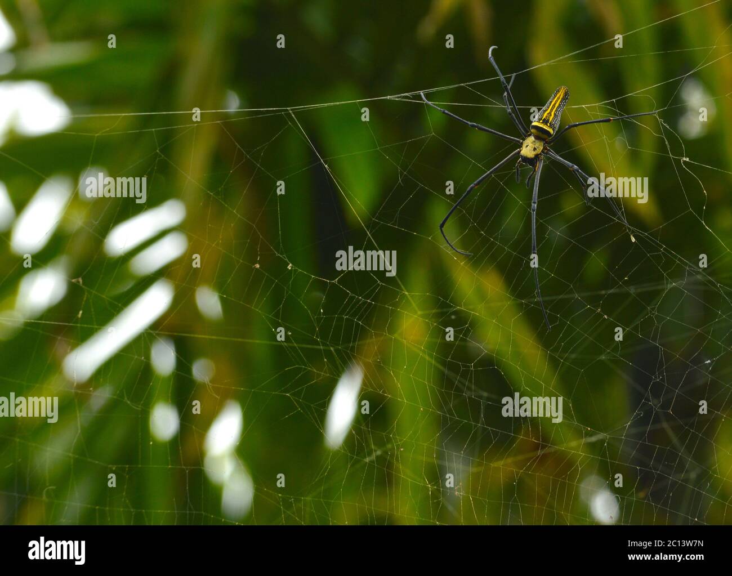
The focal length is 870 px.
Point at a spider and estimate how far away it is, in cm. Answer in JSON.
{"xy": [534, 156], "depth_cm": 38.6}
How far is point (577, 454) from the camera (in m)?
0.409
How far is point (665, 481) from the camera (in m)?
0.408
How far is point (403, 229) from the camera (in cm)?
40.6
